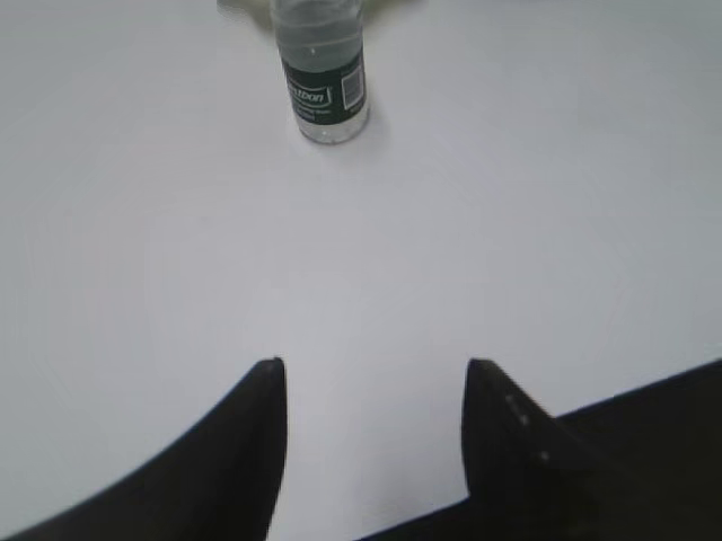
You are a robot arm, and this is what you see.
How far does the camera sit from point (x=414, y=299) in cm? Return JSON. -> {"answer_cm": 36.9}
is the camera less than 64 centimetres away from point (x=229, y=384)
Return JSON. -> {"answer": true}
depth of point (x=709, y=515)
Use cm. Return JSON. -> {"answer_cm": 29.9}
Check whether the distance from the camera to point (x=129, y=489) exceeds 17 centimetres. Return JSON. -> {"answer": false}
Please tell me the depth of point (x=381, y=479) as seen from the camera. Use cm. Return JSON. -> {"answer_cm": 31.7}
Am I right that point (x=491, y=497) is closer to the camera than point (x=652, y=158), or not? Return JSON. -> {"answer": true}
Calculate the distance from point (x=491, y=497) to point (x=229, y=384). Use cm. Return JSON. -> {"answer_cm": 27.4}
